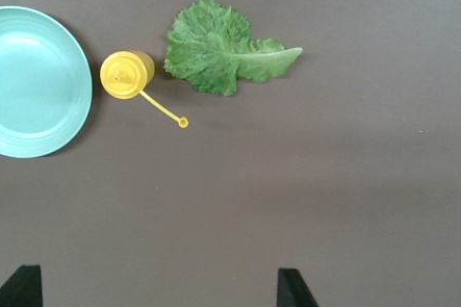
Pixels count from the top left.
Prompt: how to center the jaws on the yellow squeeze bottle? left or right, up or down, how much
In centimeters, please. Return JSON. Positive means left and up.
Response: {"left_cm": 4.7, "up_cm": 8.8}

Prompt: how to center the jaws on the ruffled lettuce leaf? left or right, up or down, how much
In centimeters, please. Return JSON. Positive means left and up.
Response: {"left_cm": -6.0, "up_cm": 11.3}

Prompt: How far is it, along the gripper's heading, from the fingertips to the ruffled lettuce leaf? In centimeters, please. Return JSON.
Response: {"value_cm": 37.4}

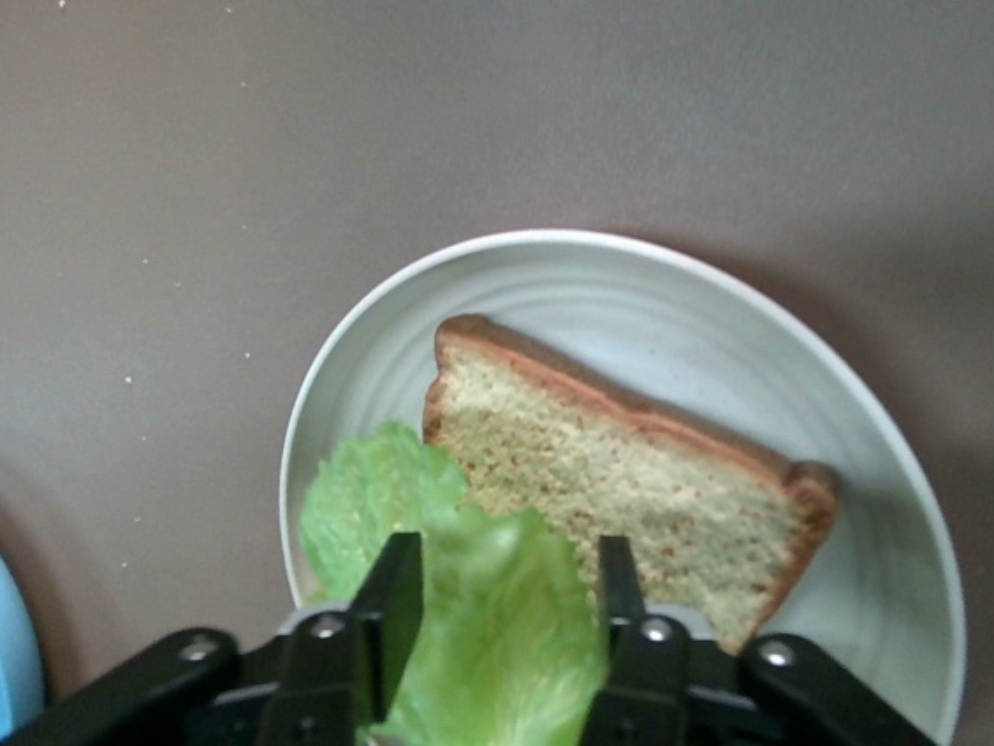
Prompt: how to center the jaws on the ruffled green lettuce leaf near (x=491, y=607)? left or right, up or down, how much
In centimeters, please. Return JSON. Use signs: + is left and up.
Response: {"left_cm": 0.4, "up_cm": -0.1}

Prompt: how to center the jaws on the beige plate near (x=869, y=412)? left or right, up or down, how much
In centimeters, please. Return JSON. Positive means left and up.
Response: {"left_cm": -8.1, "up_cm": 4.2}

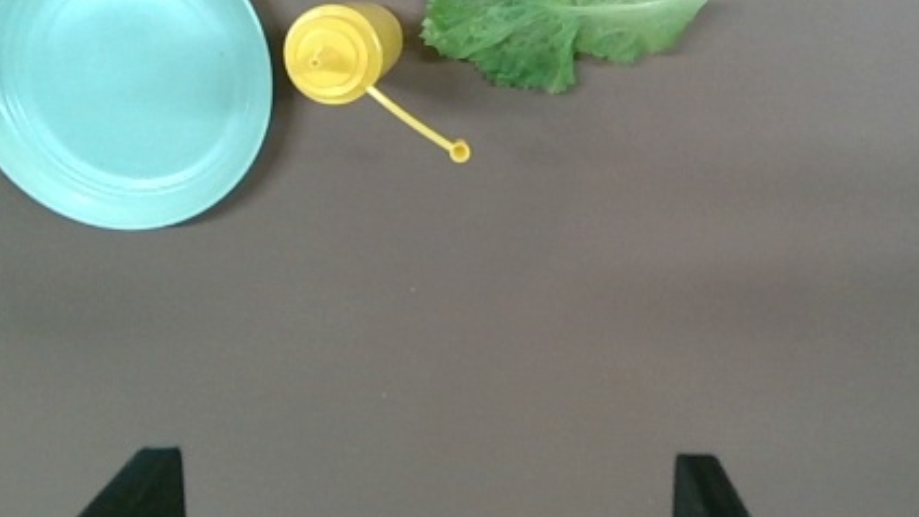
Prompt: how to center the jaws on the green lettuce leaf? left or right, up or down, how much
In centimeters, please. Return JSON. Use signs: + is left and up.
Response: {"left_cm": -4.4, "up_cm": 12.0}

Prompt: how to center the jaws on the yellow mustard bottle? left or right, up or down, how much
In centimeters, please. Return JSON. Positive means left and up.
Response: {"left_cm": 5.8, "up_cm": 8.6}

